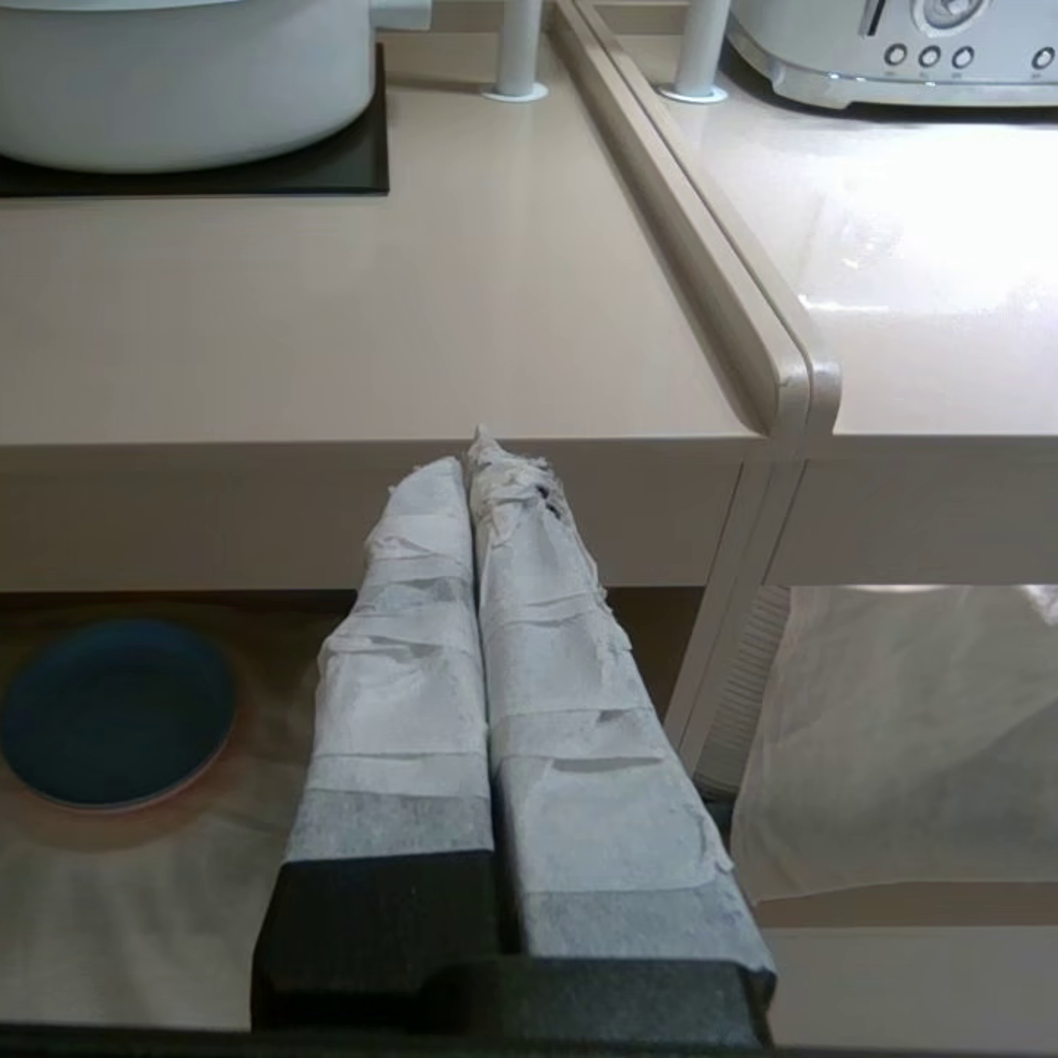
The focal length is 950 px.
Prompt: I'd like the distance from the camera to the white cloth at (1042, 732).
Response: 69.3 centimeters

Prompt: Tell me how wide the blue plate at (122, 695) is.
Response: 18.2 centimeters

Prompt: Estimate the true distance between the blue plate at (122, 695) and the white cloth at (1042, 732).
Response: 70.9 centimeters

